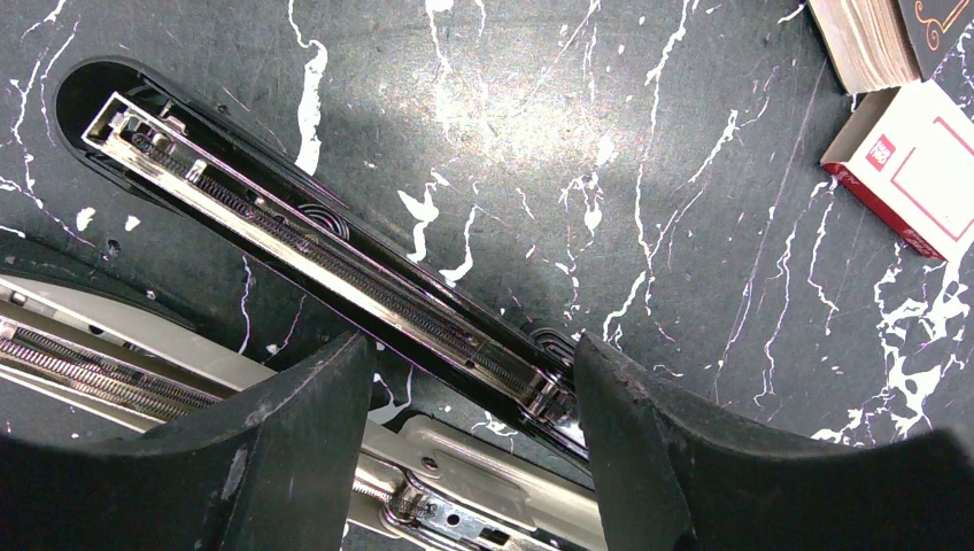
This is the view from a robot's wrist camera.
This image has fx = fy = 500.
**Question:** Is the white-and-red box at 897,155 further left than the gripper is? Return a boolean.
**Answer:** false

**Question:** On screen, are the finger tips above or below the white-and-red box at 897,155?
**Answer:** below

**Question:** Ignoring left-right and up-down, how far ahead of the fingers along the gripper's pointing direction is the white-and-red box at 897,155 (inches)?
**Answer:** approx. 2.3 inches

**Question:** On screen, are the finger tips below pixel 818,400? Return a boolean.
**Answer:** false

